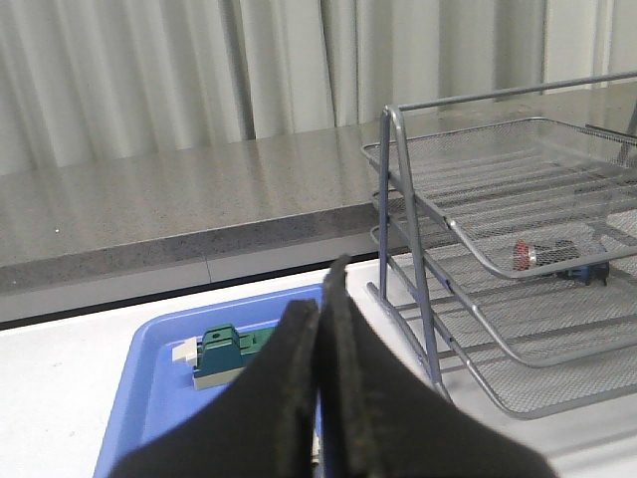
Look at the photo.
distance camera to the spot at 15,84 (m): 1.137
the spot at 119,44 z distance from camera (m): 1.132
the spot at 634,19 distance from viewpoint (m): 1.323
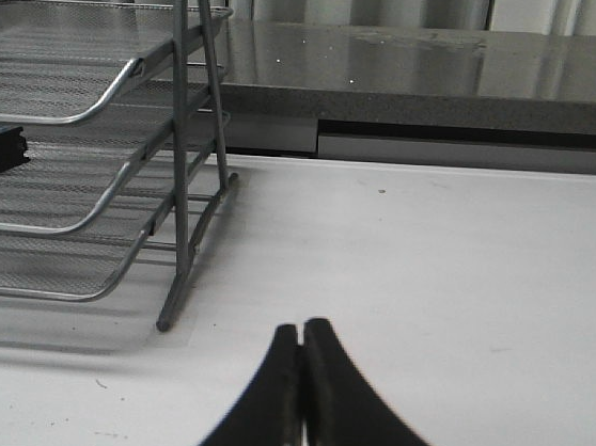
distance camera to the spot at 273,295 (m): 0.434
the spot at 6,273 z distance from camera (m): 0.435
the spot at 109,194 distance from viewpoint (m): 0.322
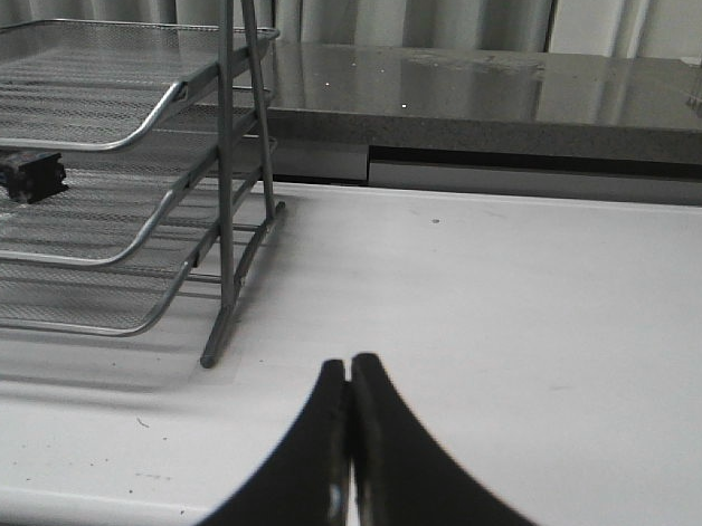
distance camera to the spot at 292,151 (m): 0.689
the spot at 174,317 z distance from camera (m): 0.441
the spot at 17,222 distance from viewpoint (m): 0.525
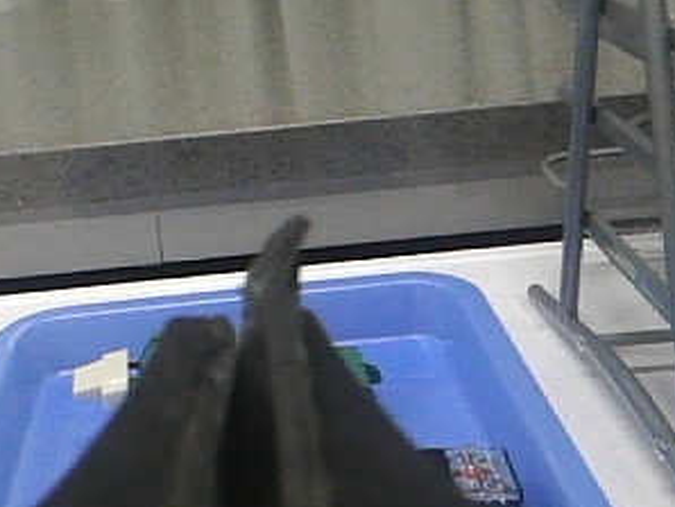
distance camera to the spot at 633,356 (m): 0.576
the spot at 297,433 z distance from camera (m): 0.091
the spot at 614,413 distance from viewpoint (m): 0.544
